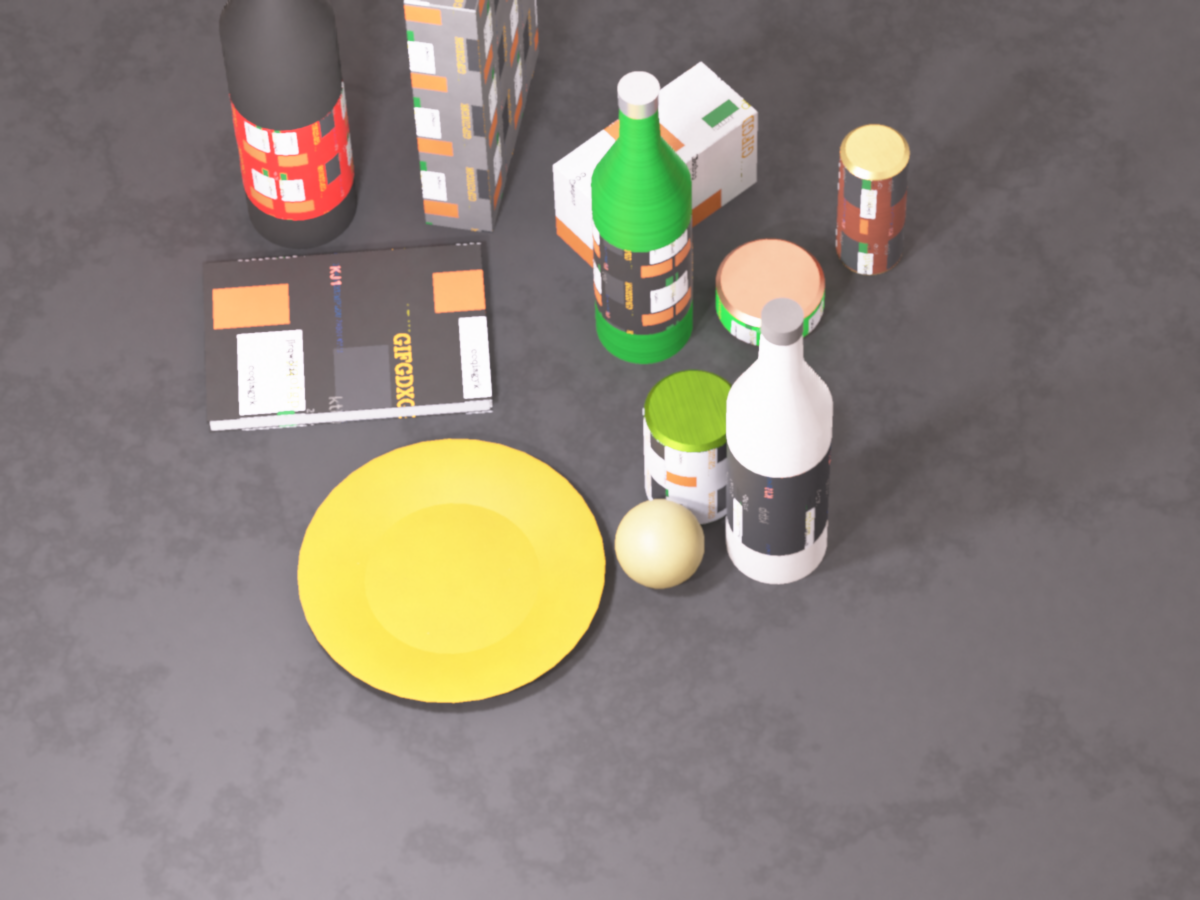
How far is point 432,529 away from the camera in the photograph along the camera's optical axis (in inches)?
122.81

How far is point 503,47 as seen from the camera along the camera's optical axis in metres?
3.189

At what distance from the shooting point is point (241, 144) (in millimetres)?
3187

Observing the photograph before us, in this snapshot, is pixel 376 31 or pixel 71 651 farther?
pixel 376 31

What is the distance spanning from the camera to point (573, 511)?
10.208ft

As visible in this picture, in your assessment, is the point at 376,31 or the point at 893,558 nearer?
the point at 893,558

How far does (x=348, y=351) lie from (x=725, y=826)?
1.644 feet

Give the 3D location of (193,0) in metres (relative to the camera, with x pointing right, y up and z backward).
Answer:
(-0.338, 0.374, -3.409)

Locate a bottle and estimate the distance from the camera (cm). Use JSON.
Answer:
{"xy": [778, 455], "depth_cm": 294.1}

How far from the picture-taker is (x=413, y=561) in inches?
122.22

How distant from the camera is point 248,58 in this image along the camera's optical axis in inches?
121.05

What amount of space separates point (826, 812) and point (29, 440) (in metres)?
0.691

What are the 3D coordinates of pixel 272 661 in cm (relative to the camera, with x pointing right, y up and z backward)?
(-24.5, -15.8, -306.5)

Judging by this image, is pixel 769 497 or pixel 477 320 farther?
pixel 477 320

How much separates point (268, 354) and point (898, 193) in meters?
0.505

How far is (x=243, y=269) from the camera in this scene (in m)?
3.240

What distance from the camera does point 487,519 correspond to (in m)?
3.123

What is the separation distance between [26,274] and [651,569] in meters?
0.586
